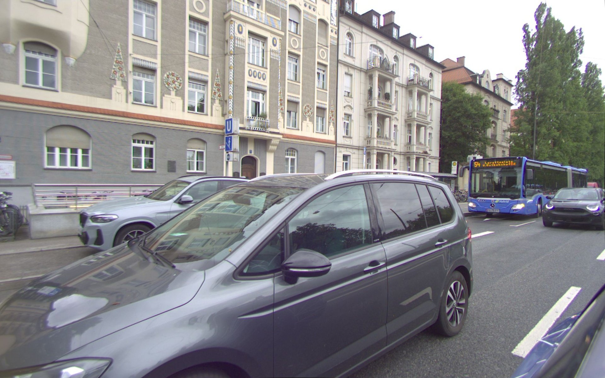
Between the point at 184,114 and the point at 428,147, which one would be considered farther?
the point at 428,147

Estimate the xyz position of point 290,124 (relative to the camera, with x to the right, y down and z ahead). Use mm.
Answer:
(-614, -4823, 25632)

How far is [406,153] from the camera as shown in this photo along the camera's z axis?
1437 inches

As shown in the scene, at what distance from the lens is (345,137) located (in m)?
29.8

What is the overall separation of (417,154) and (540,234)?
1073 inches

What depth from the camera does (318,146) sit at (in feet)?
90.0

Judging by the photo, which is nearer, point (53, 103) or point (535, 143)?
point (53, 103)

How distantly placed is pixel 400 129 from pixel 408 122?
1584mm

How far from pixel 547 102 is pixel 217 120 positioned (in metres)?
45.1

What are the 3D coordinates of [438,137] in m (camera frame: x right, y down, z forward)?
(18.71, -6.12, 41.76)

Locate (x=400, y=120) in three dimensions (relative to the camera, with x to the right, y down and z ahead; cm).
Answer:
(1168, -711, 3577)

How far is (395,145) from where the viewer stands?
35342 mm

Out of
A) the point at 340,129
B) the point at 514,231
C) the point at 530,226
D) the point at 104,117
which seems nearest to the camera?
the point at 514,231

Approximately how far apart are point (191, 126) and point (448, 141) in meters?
44.5

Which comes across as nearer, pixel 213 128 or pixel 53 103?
pixel 53 103

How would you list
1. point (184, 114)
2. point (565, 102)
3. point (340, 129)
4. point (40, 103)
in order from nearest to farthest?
point (40, 103) < point (184, 114) < point (340, 129) < point (565, 102)

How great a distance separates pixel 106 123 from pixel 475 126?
46.0m

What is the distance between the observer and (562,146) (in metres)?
46.6

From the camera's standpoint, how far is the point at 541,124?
43.2 meters

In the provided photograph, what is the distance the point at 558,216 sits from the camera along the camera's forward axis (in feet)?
38.4

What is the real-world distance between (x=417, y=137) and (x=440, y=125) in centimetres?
862

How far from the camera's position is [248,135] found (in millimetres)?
22575

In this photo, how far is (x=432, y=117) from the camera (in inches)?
1612
